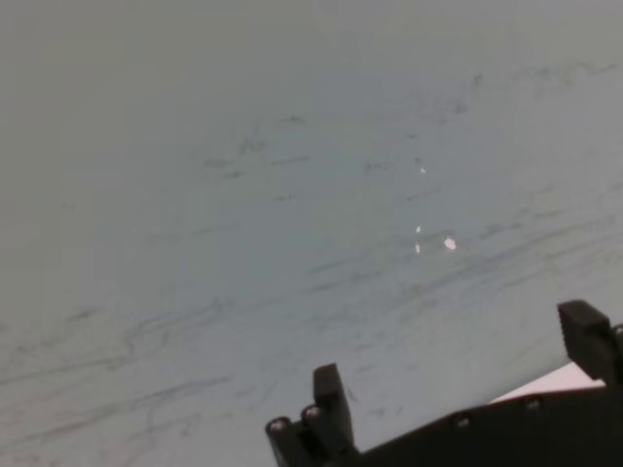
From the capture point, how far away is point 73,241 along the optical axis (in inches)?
13.64

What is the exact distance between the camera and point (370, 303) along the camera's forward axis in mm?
412

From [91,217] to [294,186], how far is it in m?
0.127

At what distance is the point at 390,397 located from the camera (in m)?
0.420

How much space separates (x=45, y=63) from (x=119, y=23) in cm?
4.8

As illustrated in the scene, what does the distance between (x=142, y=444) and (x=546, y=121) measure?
1.207 ft

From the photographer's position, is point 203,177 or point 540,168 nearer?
point 203,177

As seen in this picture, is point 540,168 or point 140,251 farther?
point 540,168

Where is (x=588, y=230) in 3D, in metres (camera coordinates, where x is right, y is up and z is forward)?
(0.215, 0.011, 0.471)

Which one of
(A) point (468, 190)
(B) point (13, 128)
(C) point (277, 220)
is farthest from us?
(A) point (468, 190)

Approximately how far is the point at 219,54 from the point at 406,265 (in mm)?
190

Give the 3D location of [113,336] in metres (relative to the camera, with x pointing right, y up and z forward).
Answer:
(-0.124, -0.056, 0.357)

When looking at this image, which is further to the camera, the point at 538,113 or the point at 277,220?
the point at 538,113

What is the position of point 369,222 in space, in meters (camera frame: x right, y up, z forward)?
(0.035, 0.015, 0.408)

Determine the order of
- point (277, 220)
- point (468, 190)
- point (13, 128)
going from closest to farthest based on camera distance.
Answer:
point (13, 128)
point (277, 220)
point (468, 190)

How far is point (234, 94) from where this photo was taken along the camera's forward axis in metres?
0.372

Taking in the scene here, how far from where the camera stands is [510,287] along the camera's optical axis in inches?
17.68

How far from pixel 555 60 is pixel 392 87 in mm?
140

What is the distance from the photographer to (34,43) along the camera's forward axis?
0.333 m

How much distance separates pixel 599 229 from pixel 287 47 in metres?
0.287

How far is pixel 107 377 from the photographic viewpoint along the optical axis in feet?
1.170

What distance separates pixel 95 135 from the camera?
0.347 metres

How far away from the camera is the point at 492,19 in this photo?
43.0cm
